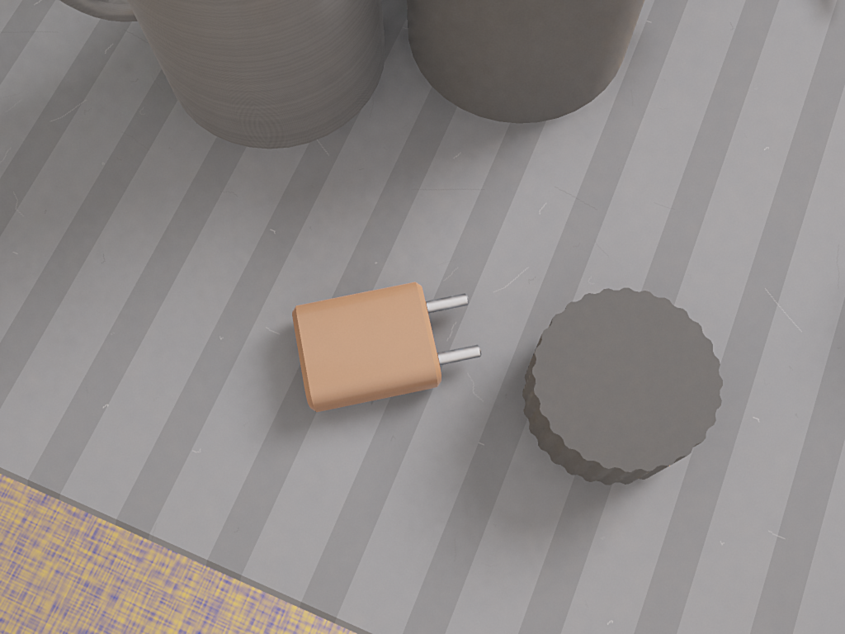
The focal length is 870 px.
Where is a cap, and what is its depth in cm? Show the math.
Location: (621, 386)
Opposite edges: (532, 434), (704, 335)
Size in pixels = sqrt((704 - 532)^2 + (434 - 335)^2) = 198 px
Real size: about 6.3 cm
Distance = focal length * real size / size in pixels = 870 * 6.3 / 198 = 27.7 cm
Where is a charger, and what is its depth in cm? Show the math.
Location: (372, 345)
Opposite edges: (376, 290), (397, 394)
Size in pixels = sqrt((397 - 376)^2 + (394 - 290)^2) = 106 px
Real size: about 3.6 cm
Distance = focal length * real size / size in pixels = 870 * 3.6 / 106 = 29.5 cm
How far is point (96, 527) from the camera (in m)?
1.025
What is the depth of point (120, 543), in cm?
101.9
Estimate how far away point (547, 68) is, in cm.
29.7
